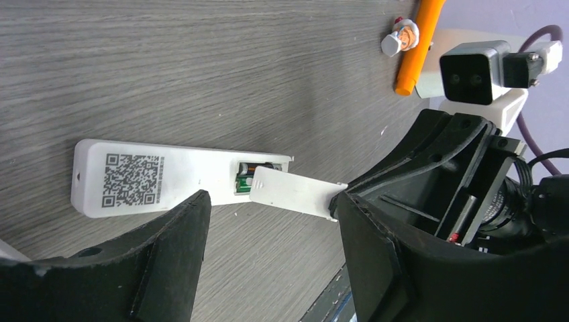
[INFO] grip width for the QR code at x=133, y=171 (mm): 27
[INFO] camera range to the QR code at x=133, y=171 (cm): 14.1
